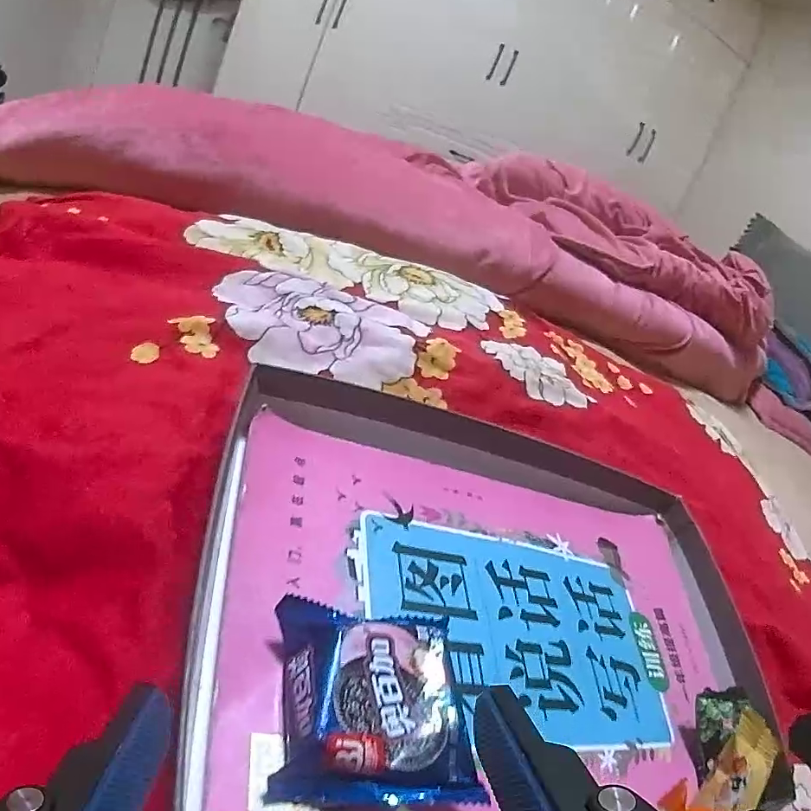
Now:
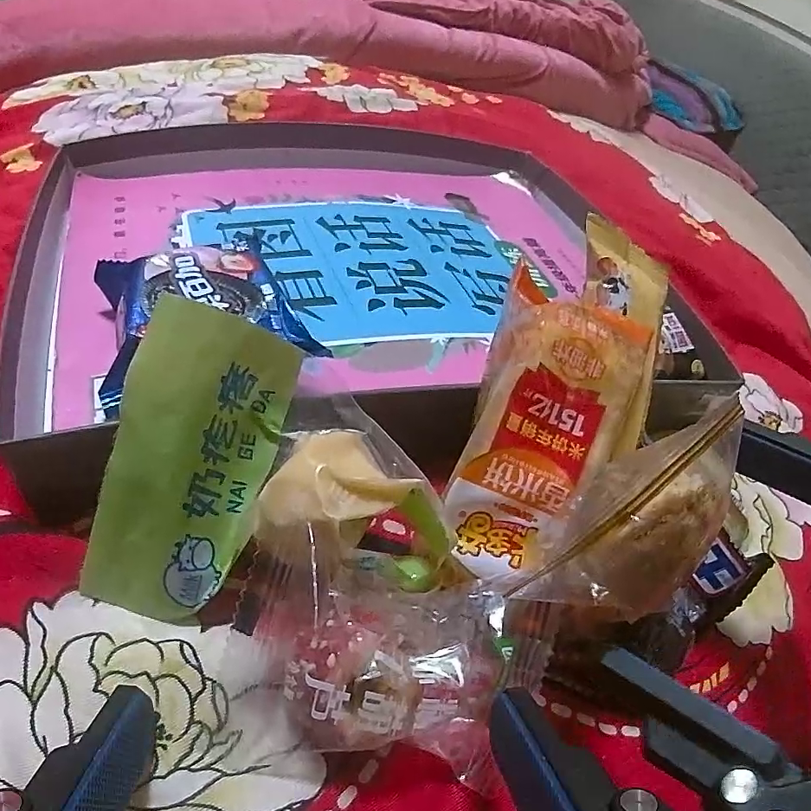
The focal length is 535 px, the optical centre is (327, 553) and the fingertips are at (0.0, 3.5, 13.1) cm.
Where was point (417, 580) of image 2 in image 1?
out of view
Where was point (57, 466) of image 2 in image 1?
out of view
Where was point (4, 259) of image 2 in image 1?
[167, 512]
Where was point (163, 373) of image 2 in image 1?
out of view
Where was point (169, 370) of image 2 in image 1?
out of view
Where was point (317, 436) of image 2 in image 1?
out of view
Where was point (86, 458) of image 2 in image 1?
out of view
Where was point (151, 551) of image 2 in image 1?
out of view
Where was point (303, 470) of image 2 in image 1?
out of view
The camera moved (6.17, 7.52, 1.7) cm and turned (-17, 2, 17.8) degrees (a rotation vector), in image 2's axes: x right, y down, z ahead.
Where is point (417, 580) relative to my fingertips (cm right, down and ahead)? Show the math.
Match in image 1: out of view, so can't triangulate
Depth ≈ 12.8 cm
Right of the camera = (x − centre x) × depth ÷ focal length = (417 − 327) × 12.8 ÷ 535 = 2.2 cm
Down from the camera = (y − centre y) × depth ÷ focal length = (580 − 553) × 12.8 ÷ 535 = 0.6 cm
Offset = (right, down, depth) − fingertips = (2.2, 0.6, 12.8) − (0.0, 3.5, 13.1) = (2.2, -2.9, -0.3) cm
Between the fingers? no
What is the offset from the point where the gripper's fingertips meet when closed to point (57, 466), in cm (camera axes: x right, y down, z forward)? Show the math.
Match in image 1: out of view, so can't triangulate
Depth ≈ 12.5 cm
Right of the camera ≈ -7.0 cm
Down from the camera ≈ -2.3 cm
Offset = (right, down, depth) − fingertips = (-7.0, -2.3, 12.5) − (0.0, 3.5, 13.1) = (-7.0, -5.8, -0.6) cm
Between the fingers? no
